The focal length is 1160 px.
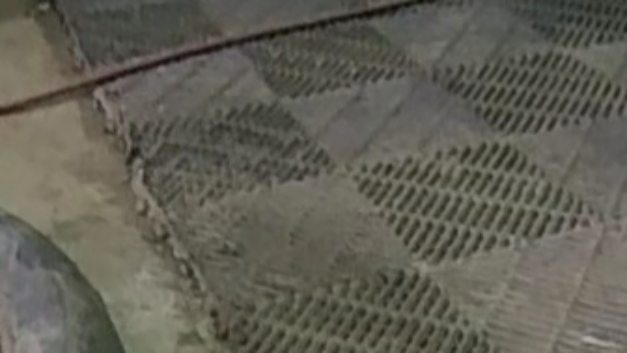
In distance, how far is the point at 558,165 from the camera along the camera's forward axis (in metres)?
1.29

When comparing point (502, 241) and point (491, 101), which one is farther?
point (491, 101)

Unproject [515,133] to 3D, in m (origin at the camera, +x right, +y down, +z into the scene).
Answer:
(0.232, -0.050, 1.344)

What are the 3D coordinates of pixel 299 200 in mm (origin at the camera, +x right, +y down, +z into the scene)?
(-15, 25, 1220)

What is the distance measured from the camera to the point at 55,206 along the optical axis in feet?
4.10

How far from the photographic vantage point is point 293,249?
1136mm

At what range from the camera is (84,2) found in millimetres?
1692

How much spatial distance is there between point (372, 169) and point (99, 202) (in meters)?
0.30

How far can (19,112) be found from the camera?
4.634ft

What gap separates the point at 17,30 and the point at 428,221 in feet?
2.50

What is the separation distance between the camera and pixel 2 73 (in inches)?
61.19

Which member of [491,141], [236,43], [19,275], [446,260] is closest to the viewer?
[19,275]

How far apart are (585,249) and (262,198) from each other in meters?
0.33

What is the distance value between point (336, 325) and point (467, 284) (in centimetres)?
13.9

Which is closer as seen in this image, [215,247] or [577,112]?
[215,247]

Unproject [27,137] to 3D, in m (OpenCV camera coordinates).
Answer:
(-0.345, -0.047, 1.375)

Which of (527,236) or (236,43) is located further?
(236,43)

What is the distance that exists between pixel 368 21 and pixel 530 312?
2.373 feet

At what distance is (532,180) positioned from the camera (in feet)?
4.06

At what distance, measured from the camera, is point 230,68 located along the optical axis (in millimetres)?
1503

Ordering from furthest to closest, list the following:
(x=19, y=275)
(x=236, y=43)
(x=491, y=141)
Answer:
(x=236, y=43), (x=491, y=141), (x=19, y=275)

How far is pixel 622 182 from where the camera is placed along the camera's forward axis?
123.7 centimetres

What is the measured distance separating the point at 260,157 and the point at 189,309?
26.7 cm
